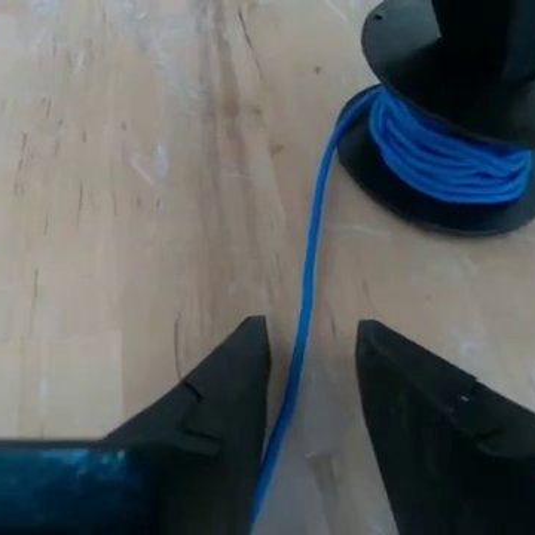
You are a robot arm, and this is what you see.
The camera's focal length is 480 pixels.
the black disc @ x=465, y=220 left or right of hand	right
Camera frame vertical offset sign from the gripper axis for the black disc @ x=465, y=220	up
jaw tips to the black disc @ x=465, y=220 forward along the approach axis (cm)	2.8
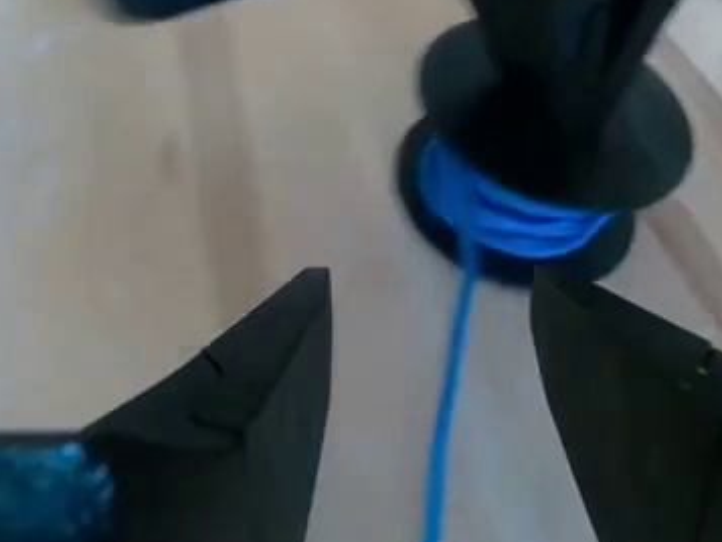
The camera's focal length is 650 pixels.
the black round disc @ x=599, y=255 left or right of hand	right
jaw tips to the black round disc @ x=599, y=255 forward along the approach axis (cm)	4.8
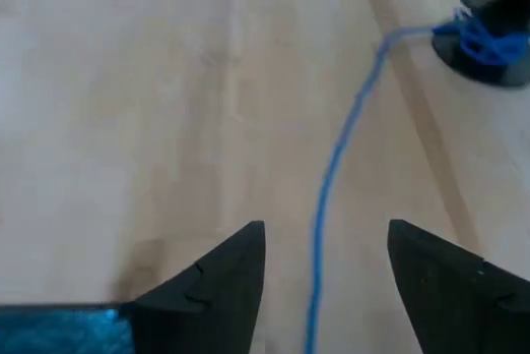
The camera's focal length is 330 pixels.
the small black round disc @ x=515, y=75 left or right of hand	right
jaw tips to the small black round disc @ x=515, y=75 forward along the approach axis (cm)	10.5
